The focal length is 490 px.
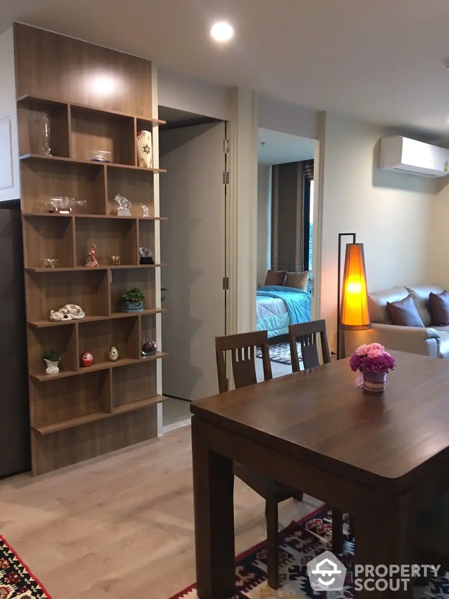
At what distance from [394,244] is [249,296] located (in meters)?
2.42

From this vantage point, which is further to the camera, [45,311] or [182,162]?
[182,162]

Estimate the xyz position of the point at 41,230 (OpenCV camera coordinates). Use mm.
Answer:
(-1057, -398, 2820)

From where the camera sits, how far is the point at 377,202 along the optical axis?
525 centimetres

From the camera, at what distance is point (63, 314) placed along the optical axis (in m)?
2.84

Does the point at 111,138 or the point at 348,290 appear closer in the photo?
the point at 111,138

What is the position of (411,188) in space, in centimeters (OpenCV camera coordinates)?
(220, -131, 574)

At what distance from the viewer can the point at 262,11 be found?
2.44m

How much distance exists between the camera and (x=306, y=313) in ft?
22.0

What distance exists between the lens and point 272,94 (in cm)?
390

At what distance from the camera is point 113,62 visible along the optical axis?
3.01 meters

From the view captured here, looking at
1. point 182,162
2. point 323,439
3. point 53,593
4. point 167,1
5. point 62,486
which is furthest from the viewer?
point 182,162

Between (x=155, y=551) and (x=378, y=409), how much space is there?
1215 millimetres

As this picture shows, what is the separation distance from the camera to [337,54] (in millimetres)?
3025

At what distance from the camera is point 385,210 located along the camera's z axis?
539 centimetres

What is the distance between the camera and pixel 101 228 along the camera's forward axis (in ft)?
10.1

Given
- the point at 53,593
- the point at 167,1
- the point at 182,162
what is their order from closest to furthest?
1. the point at 53,593
2. the point at 167,1
3. the point at 182,162

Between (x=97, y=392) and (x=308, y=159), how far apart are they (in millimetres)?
5197

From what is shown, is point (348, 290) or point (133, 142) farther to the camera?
point (348, 290)

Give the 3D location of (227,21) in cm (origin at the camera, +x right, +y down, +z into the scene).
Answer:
(1, -146, 255)

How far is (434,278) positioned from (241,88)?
3853 millimetres

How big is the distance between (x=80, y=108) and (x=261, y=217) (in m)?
5.06

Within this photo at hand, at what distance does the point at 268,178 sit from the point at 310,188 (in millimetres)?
745
